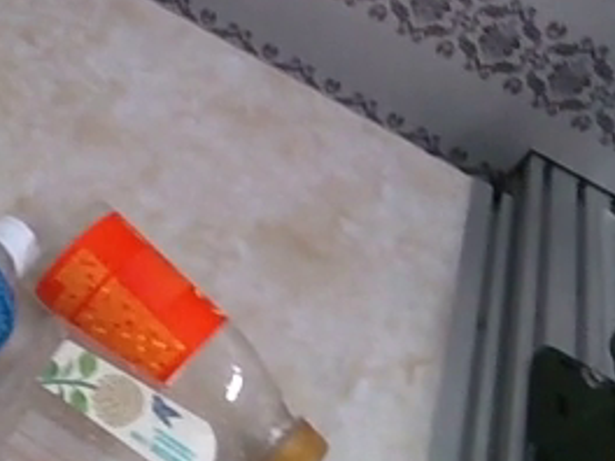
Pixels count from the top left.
Distance of pixel 515,266 from the lens?
[a] 113.9 cm
[b] 66.3 cm
[c] 38.6 cm
[b] 66.3 cm
How far into the scene is pixel 522,45, counting from the camera?
[a] 41.2 cm
[b] 71.8 cm
[c] 13.6 cm
[d] 23.7 cm
[b] 71.8 cm
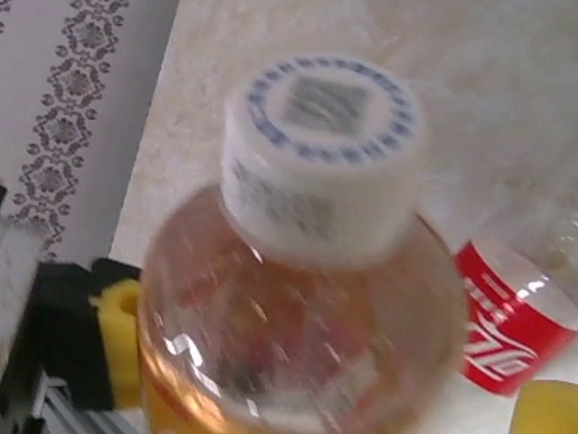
Distance of pixel 34,362 from the lens?
[a] 20.5 cm
[b] 42.8 cm
[c] 4.7 cm
[d] 9.8 cm
[a] 20.5 cm
How far into the scene is pixel 96,281, counting from the camera?
[a] 21.0 cm
[b] 220.4 cm
[c] 46.0 cm
[d] 100.7 cm
[a] 21.0 cm
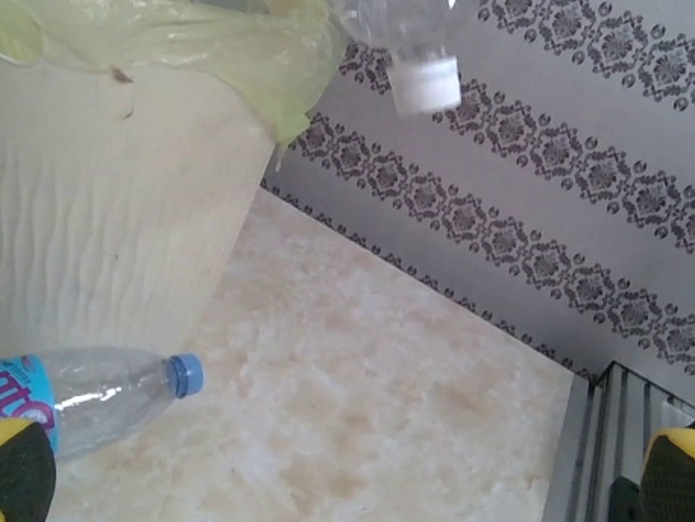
Distance of pixel 191,105 from the lens?
[a] 33.4 cm
[b] 11.6 cm
[c] 16.5 cm
[d] 23.4 cm
[a] 33.4 cm
How far into the scene is pixel 411,242, counting from the camera?
[a] 48.8 cm
[b] 240.9 cm
[c] 141.4 cm
[d] 83.1 cm
[d] 83.1 cm
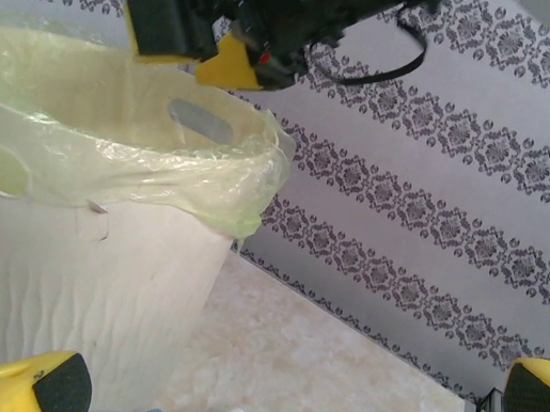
Distance of pixel 374,242 from the lens?
[a] 70.9 cm
[b] 43.8 cm
[c] 27.0 cm
[d] 114.7 cm
[a] 70.9 cm
How far into the scene is pixel 396,337, counting from the camera?
[a] 72.3 cm
[b] 134.9 cm
[c] 251.8 cm
[a] 72.3 cm
